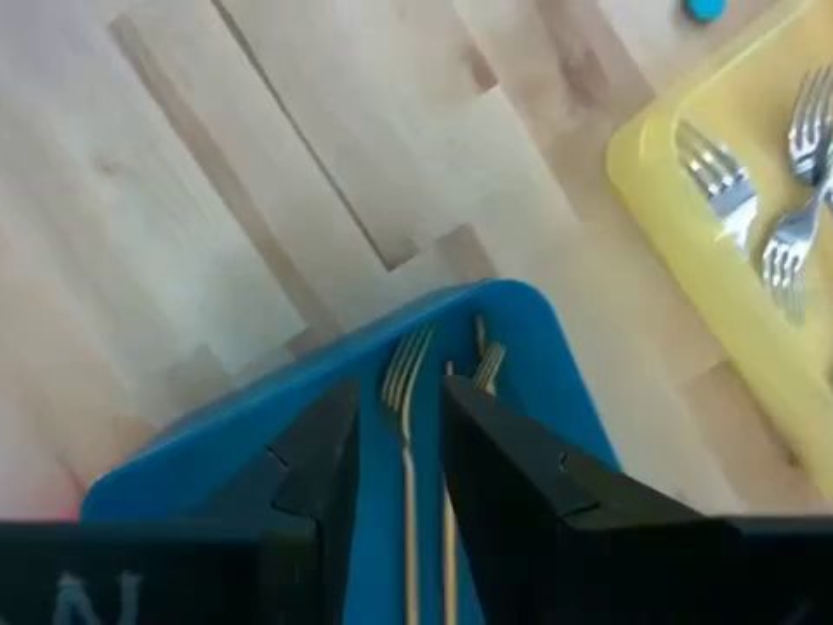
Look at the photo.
Check whether the gold fork @ 408,356 sits less than 8 in away from the jaw tips. Yes or no?
Yes.
How much do the fingers need to go left or right to get in line with the yellow tray @ 736,96 (inches)? No need to be exact.
6 in right.
How much up or down, in gripper terms, separates the jaws' aim from the yellow tray @ 736,96 (inches)? No need to be exact.
2 in up.
Robot self-check: advance 3.1 in in gripper direction; still short of the yellow tray @ 736,96? Yes or no?
Yes.
